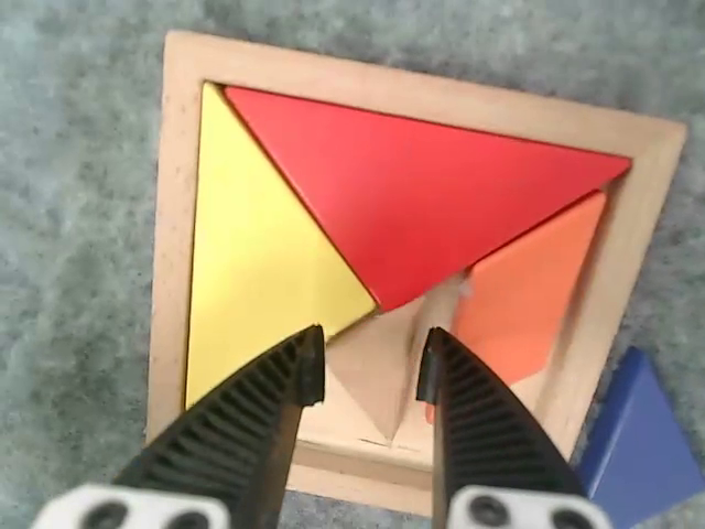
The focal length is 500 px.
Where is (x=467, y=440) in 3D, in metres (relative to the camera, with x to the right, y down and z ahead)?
(0.019, 0.032, 0.090)

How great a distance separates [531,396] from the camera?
0.143m

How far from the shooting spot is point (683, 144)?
116 millimetres

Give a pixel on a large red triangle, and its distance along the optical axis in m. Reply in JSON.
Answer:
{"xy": [408, 197], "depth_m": 0.126}

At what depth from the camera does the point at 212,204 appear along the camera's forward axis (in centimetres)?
13.3

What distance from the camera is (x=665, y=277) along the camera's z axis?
0.437 feet

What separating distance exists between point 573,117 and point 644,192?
0.082 ft

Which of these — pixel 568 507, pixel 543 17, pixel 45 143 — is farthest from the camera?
pixel 45 143

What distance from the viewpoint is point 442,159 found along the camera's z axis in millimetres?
122

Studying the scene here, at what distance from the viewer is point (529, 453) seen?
8.6 cm

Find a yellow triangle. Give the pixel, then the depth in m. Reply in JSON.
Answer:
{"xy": [252, 265], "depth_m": 0.136}

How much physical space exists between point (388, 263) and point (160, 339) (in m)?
0.071

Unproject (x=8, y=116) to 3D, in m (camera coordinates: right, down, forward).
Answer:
(-0.101, -0.042, 0.140)

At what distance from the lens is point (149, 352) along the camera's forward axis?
0.155 meters

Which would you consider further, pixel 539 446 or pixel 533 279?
pixel 533 279

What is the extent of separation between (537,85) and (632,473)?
0.371 ft

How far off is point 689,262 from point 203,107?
13.3cm

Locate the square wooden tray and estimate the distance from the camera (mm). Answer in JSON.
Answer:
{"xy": [174, 220], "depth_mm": 136}

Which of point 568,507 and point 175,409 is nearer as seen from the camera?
point 568,507

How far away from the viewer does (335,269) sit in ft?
0.438
